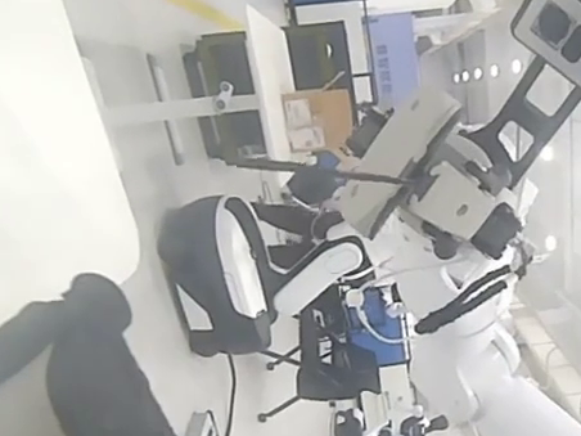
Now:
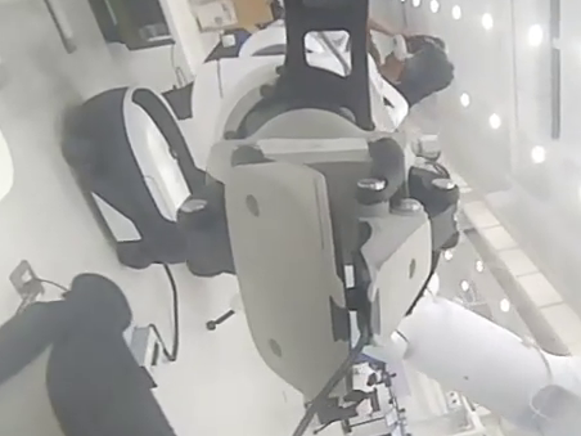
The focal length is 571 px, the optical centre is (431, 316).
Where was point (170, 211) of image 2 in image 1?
[242, 306]
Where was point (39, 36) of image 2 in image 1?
[155, 152]
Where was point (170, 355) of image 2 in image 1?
out of view
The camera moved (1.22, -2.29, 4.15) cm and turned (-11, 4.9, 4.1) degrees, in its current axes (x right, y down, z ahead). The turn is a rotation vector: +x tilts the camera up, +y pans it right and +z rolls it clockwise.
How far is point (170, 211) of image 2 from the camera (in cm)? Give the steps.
Same point in image 1: (242, 306)
Lens distortion: small
With the camera's turn undone = (242, 306) rotated by (11, -4.9, -4.1) degrees = (177, 209)
Disparity in x = 177 - 170 = 7 px, too small to triangulate
Estimated depth ≈ 237.9 cm
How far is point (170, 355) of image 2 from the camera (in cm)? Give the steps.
Same point in image 1: out of view, so can't triangulate
Estimated depth ≈ 277.8 cm
